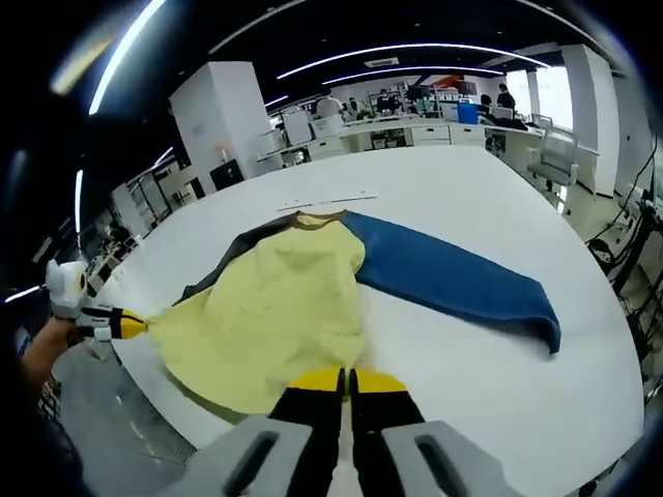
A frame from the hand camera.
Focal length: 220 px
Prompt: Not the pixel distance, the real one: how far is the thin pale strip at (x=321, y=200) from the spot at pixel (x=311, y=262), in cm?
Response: 31.0

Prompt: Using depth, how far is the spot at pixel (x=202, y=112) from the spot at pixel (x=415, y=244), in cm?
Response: 325.2

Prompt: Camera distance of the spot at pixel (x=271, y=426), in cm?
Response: 5.5

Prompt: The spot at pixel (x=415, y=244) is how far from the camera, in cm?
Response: 32.3

